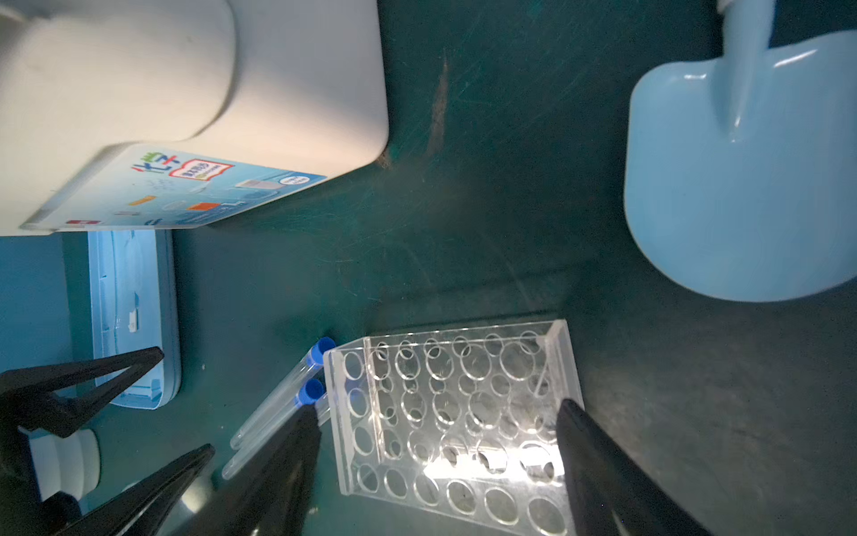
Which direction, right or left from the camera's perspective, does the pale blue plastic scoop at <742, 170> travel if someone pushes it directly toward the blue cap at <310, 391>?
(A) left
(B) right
A
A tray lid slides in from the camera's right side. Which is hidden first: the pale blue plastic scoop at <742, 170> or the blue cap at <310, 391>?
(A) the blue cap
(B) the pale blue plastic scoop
B
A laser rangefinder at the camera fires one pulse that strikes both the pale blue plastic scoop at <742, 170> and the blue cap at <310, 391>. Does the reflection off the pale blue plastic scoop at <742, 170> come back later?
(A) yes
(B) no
B
